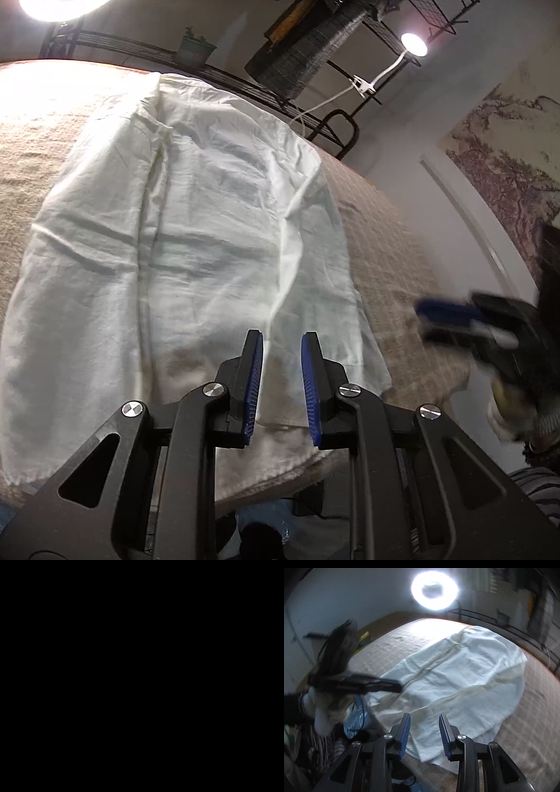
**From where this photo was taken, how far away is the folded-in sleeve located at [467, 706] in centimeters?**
About 23.1 centimetres from the camera.

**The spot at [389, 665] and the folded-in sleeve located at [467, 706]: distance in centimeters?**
I'd say 29.2 centimetres.

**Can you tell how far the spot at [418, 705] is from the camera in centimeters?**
Depth: 25.4 centimetres.

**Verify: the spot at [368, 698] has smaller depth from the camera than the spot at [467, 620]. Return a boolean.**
true

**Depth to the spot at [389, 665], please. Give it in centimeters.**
The spot at [389, 665] sits about 38.4 centimetres away.

